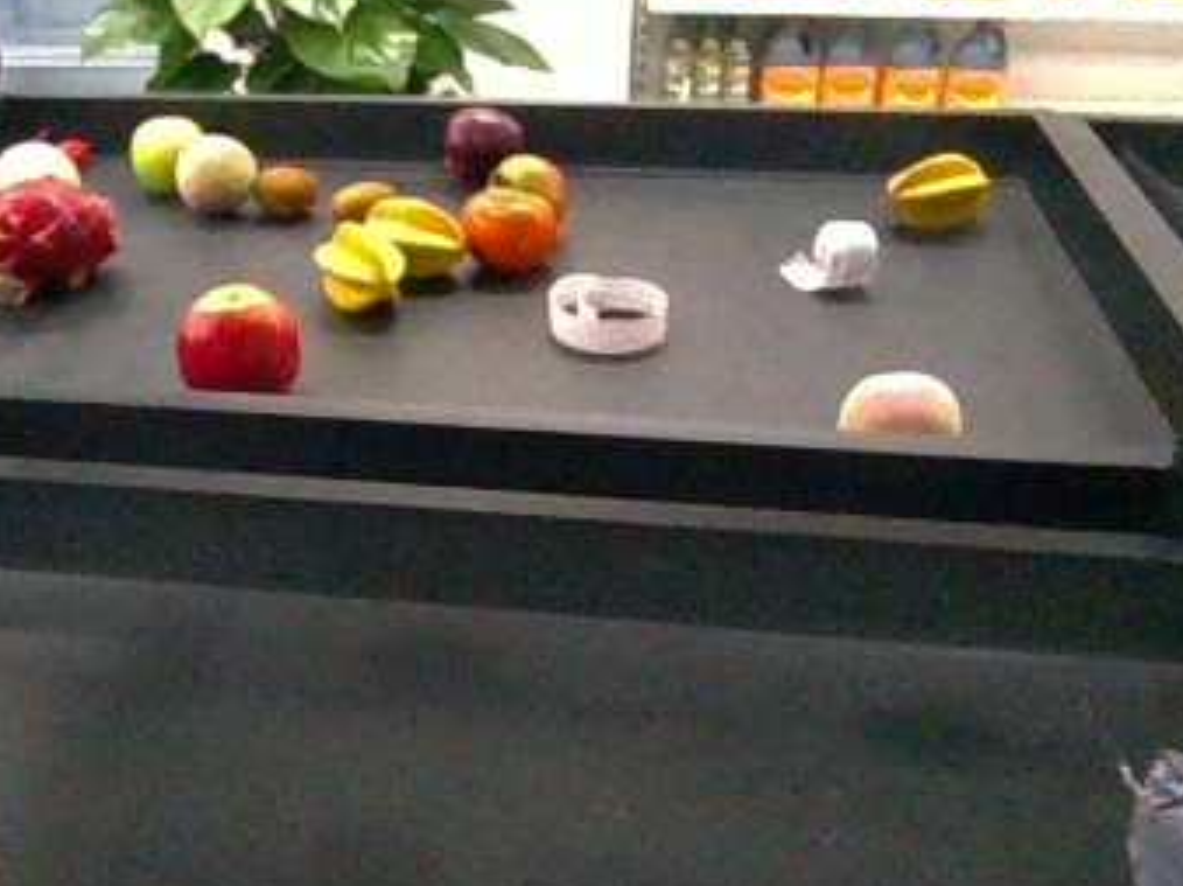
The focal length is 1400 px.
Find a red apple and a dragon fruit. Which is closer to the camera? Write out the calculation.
Red apple: pixel (243, 334), depth: about 105.6 cm
Dragon fruit: pixel (40, 232), depth: about 123.5 cm
Compare the depths: 105.6 < 123.5
Closer to the camera: red apple
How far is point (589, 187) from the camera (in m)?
1.479
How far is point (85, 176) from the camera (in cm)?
155.7
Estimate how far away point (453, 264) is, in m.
1.273
